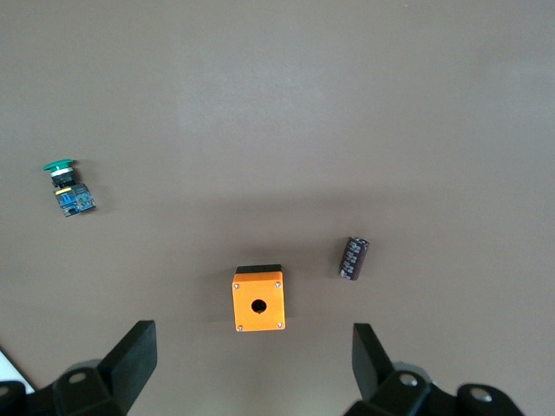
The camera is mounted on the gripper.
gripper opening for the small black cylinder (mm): 32
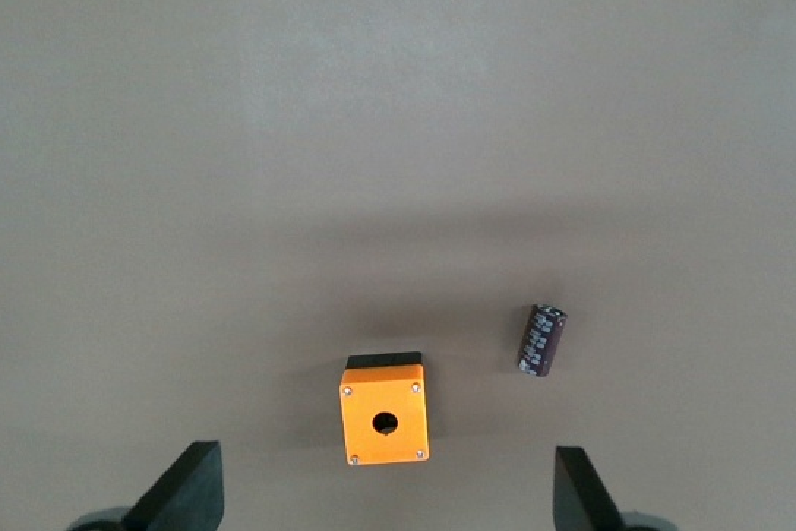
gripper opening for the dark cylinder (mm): 33
